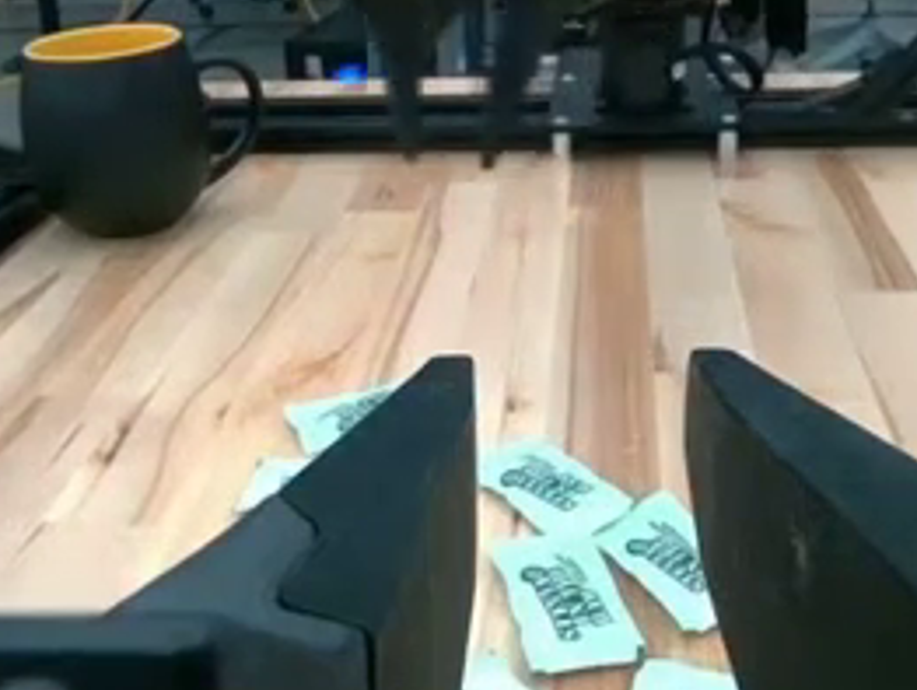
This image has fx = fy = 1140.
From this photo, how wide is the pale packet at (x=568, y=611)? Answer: around 3.2 centimetres
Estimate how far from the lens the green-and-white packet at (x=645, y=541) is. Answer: around 37.4 centimetres
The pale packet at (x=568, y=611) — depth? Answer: around 34.4 centimetres
